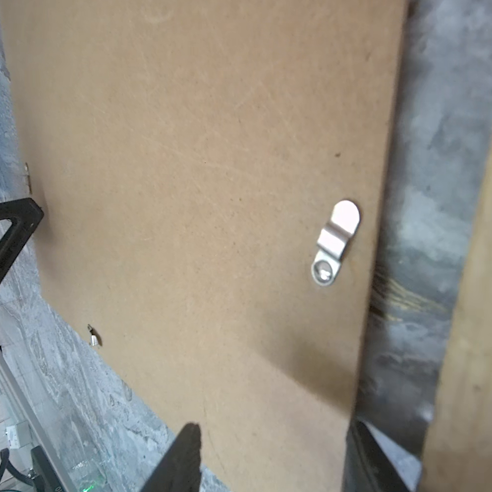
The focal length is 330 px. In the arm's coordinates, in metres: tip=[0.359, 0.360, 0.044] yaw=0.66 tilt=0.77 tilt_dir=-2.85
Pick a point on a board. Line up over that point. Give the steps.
Board: pixel (203, 166)
Where the gripper would land: (308, 405)
Offset right in the picture ≈ -0.040 m
Offset up in the picture ≈ 0.072 m
Picture right, in the arm's axes = (cos(yaw), sin(yaw)) = (cos(0.66), sin(0.66)) = (0.790, 0.613)
Picture up, in the arm's axes = (-sin(yaw), cos(yaw)) = (-0.613, 0.790)
Move = offset right · picture right + offset up · picture up = -0.040 · (0.790, 0.613) + 0.072 · (-0.613, 0.790) = (-0.076, 0.032) m
Goal = tip + move = (0.359, 0.360) + (-0.076, 0.032) = (0.283, 0.392) m
Length of the move = √((-0.076)² + 0.032²) = 0.082 m
Lined up to begin with (within 0.02 m)? 0.082 ≥ 0.02, so no
